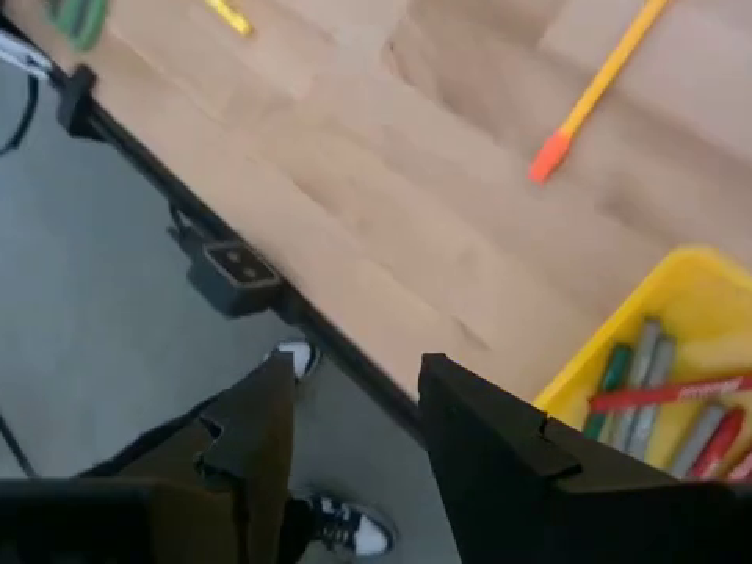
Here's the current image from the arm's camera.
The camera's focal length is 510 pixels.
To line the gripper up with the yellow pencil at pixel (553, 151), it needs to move 11.3 cm right.
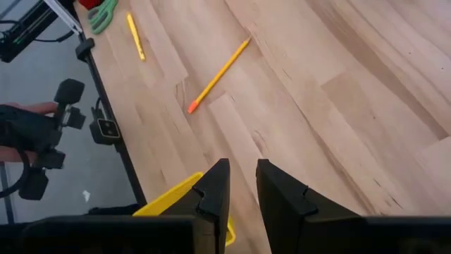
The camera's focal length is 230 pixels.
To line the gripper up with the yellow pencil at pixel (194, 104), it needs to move 6.5 cm left.
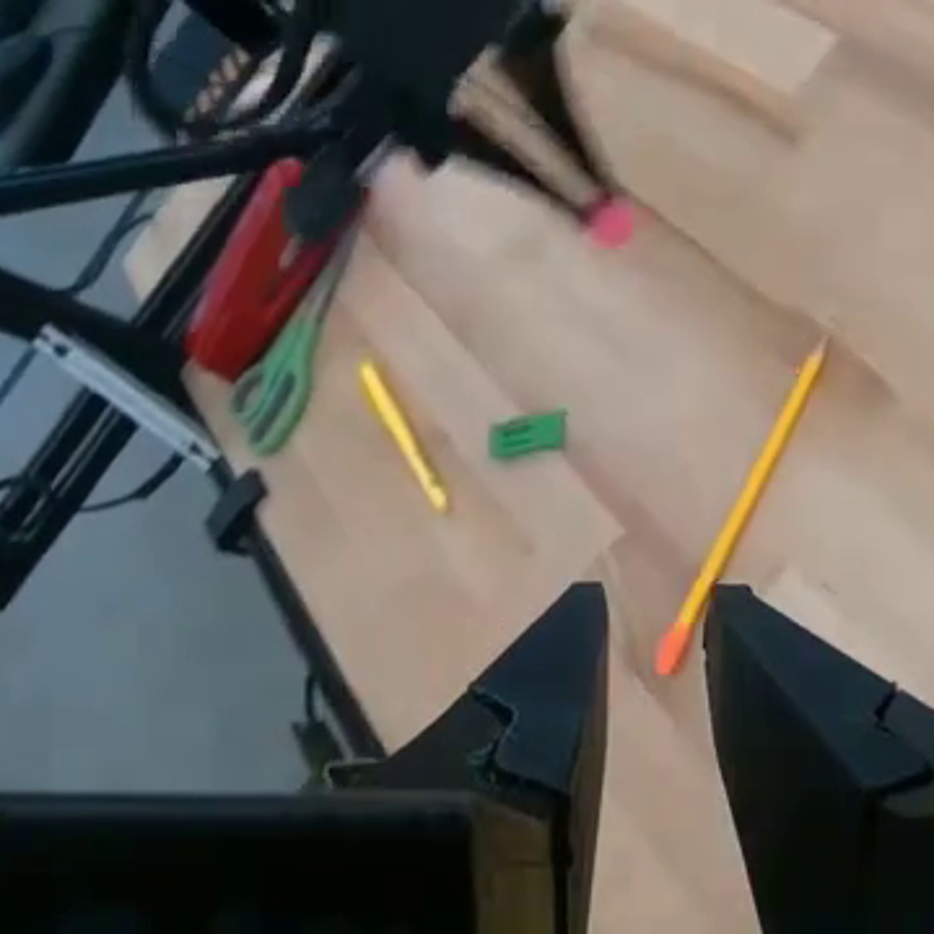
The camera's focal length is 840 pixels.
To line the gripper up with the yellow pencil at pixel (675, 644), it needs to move 3.4 cm right.
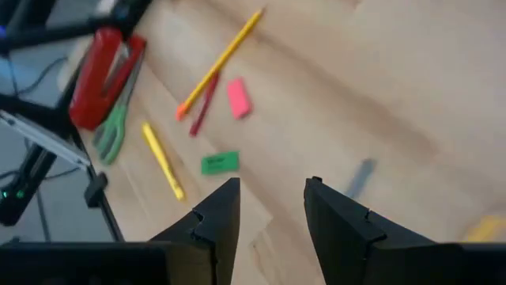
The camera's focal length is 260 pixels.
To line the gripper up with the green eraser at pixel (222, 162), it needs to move 4.3 cm left.
